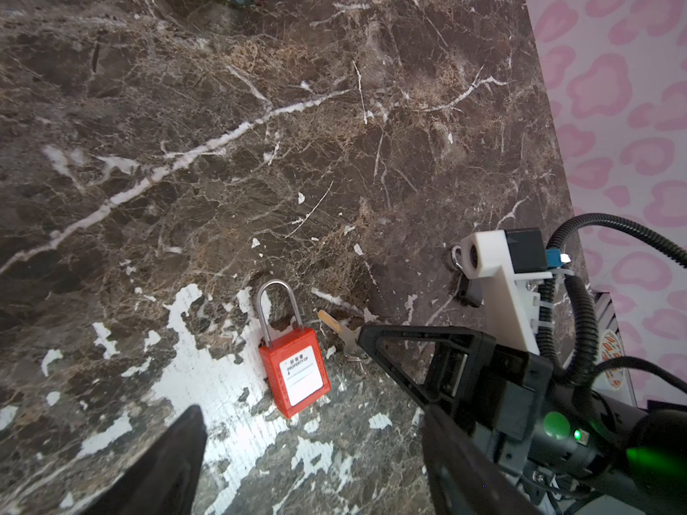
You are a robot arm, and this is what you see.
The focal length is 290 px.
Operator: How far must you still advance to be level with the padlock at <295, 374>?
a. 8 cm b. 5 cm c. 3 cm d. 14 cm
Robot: a
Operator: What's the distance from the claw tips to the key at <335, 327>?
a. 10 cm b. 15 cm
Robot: b
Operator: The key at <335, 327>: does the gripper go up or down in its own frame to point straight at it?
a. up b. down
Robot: b
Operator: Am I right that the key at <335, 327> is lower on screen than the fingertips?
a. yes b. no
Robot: b
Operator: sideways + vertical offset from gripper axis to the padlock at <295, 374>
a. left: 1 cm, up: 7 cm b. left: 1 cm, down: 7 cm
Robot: b
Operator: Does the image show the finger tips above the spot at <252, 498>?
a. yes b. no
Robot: a
